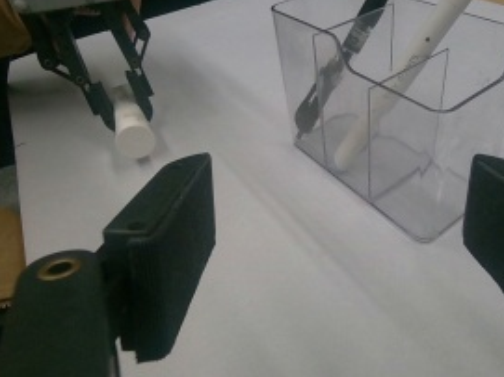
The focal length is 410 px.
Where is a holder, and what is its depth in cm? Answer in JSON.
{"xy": [441, 125], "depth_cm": 16.7}
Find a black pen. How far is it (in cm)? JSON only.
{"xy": [307, 112], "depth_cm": 25.4}
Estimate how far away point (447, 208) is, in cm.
21.0
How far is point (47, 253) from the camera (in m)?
0.24
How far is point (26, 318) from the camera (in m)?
0.05
